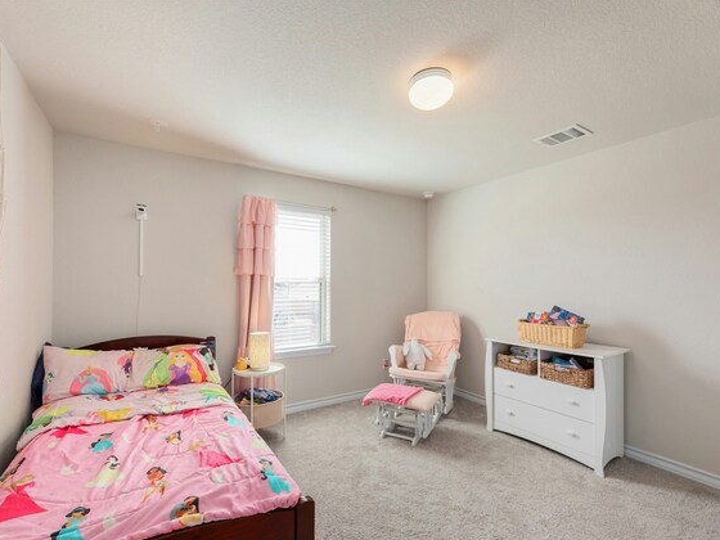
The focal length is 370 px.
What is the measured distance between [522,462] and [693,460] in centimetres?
109

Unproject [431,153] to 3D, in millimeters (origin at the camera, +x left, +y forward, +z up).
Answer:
(-604, 3171, 993)

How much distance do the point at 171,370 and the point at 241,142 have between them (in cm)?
182

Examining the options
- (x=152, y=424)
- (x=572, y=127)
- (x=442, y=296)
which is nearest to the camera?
(x=152, y=424)

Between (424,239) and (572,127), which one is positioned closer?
(572,127)

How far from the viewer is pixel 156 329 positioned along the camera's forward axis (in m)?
3.00

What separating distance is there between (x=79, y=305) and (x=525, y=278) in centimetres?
388

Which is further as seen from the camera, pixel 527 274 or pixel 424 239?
pixel 424 239

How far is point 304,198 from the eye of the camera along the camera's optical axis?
380 centimetres

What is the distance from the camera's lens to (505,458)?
282 centimetres

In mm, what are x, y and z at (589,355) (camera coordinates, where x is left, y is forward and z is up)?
(-1620, 2679, -605)

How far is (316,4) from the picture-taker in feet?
4.92

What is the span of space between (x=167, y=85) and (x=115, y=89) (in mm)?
340

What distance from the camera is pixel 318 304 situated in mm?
3954

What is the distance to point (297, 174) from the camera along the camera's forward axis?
12.2 ft

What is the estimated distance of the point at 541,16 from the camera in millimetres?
1595

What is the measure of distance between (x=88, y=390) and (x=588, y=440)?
343 cm

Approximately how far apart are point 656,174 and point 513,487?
2.46 meters

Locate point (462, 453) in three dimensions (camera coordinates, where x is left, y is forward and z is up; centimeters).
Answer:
(-79, 288, -142)

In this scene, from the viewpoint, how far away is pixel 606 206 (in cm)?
308

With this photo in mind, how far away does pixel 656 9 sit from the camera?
158cm

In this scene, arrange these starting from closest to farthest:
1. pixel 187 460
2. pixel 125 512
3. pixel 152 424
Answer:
1. pixel 125 512
2. pixel 187 460
3. pixel 152 424

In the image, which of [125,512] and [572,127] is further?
[572,127]
